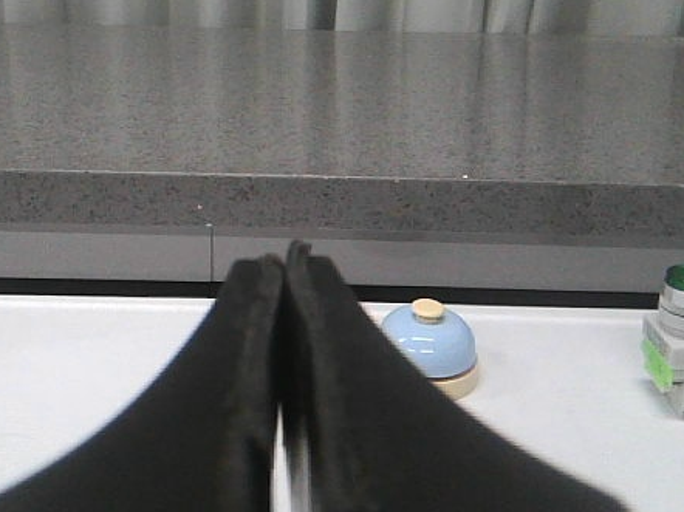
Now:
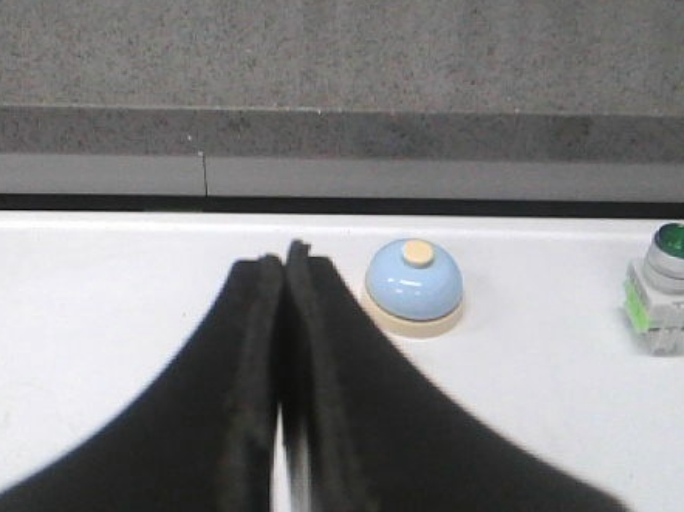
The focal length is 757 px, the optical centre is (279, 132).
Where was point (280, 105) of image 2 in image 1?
[289, 174]
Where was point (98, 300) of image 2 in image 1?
[97, 365]
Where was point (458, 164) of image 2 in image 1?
[464, 242]
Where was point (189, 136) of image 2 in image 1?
[199, 205]
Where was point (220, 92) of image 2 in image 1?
[230, 165]
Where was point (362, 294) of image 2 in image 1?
hidden
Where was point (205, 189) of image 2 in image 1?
[210, 274]
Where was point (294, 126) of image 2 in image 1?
[302, 194]
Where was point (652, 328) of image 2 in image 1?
[676, 382]
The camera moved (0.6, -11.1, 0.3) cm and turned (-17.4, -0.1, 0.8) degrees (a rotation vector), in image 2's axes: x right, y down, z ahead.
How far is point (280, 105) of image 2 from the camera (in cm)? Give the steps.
In image 1: (289, 174)
Lens distortion: small
With the camera's turn undone = (289, 174) rotated by (17.4, 0.1, -0.8) degrees = (290, -60)
Disparity in y = -60 − 105 = -165 px
Pixels from centre = -60 − 132 = -192 px
Depth = (focal length × move down − pixels from centre × move ahead) / disparity = (757 × (-11.1) − (-192) × 0.3) / (-165) = (-8402.7 − (-57.6)) / (-165) = -8345.1 / (-165) = 50.6 cm
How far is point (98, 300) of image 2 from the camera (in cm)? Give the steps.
In image 1: (97, 365)
Lens distortion: small
With the camera's turn undone = (97, 365) rotated by (17.4, 0.1, -0.8) degrees = (108, 130)
Disparity in y = 130 − 300 = -170 px
Pixels from centre = 130 − 132 = -2 px
Depth = (focal length × move down − pixels from centre × move ahead) / disparity = (757 × (-11.1) − (-2) × 0.3) / (-170) = (-8402.7 − (-0.6)) / (-170) = -8402.1 / (-170) = 49.4 cm
